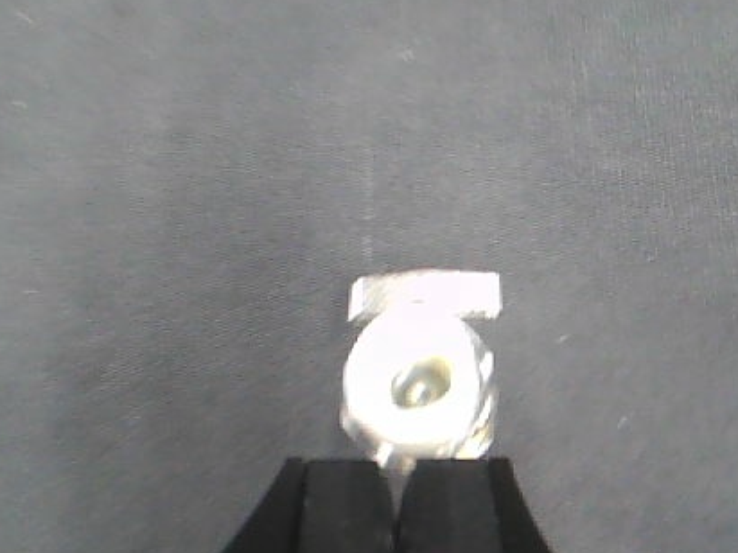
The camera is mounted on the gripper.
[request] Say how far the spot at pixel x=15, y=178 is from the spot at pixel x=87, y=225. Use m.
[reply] about 0.042 m
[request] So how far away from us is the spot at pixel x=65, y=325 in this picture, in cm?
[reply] about 36.3 cm
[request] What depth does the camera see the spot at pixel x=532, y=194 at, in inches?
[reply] about 13.8 in
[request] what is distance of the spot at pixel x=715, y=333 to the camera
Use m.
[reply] about 0.319 m
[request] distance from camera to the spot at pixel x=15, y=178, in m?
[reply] about 0.388 m
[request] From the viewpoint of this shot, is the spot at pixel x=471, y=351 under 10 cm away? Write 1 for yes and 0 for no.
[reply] 0
